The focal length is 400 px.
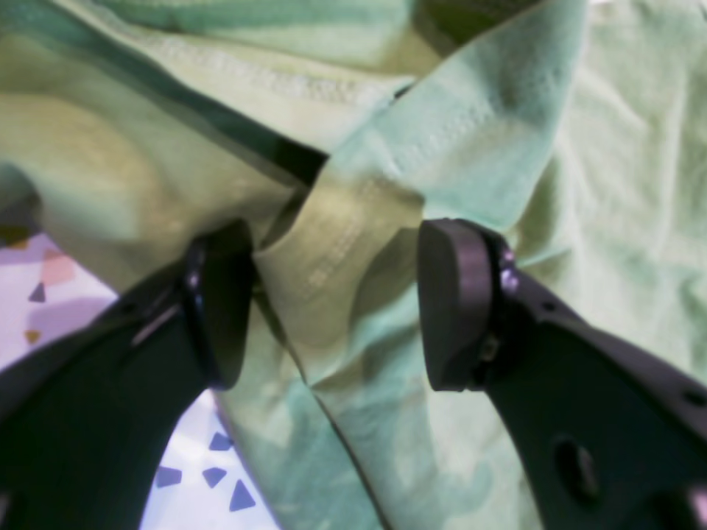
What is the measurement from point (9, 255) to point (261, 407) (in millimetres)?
88

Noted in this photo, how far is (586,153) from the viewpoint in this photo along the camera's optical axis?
15.1 cm

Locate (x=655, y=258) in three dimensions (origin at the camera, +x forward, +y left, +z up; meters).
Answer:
(0.161, -0.120, 0.002)

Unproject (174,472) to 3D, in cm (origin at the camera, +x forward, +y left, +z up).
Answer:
(12.3, 5.6, -6.5)

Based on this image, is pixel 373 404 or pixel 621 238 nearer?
pixel 373 404

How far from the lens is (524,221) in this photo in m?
0.14

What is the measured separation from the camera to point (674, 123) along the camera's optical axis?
16.1 cm

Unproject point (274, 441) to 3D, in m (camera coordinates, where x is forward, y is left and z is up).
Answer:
(0.122, 0.025, -0.055)

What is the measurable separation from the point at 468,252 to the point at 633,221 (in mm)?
114

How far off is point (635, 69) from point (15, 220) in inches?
8.74

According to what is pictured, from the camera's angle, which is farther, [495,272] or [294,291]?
[294,291]

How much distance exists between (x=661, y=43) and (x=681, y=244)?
80 millimetres

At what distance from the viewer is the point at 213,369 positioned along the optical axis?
0.09m

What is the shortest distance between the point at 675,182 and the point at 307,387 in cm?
16.5

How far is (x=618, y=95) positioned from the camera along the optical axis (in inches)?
6.11

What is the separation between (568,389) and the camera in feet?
0.23

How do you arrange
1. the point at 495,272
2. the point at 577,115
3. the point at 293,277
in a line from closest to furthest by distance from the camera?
the point at 495,272, the point at 293,277, the point at 577,115

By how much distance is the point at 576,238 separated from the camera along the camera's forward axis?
140 millimetres

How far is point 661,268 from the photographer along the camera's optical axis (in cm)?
16.2

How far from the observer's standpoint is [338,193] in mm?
111

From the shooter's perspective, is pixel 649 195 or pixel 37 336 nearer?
pixel 37 336

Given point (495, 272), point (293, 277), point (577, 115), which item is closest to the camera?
point (495, 272)
